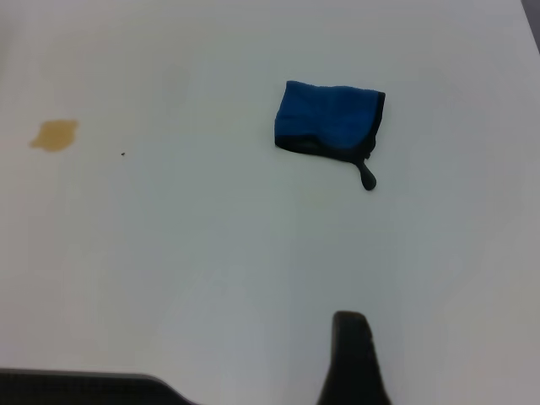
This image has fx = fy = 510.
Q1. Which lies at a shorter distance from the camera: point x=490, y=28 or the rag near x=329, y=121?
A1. That would be the rag near x=329, y=121.

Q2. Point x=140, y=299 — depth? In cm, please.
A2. Close to 50 cm.

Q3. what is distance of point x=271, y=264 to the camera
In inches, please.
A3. Looks like 20 in.

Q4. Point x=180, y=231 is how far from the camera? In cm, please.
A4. Around 54 cm.

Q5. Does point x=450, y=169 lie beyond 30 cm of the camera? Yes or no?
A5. Yes

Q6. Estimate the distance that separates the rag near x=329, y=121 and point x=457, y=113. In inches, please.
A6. Best guess: 6 in.

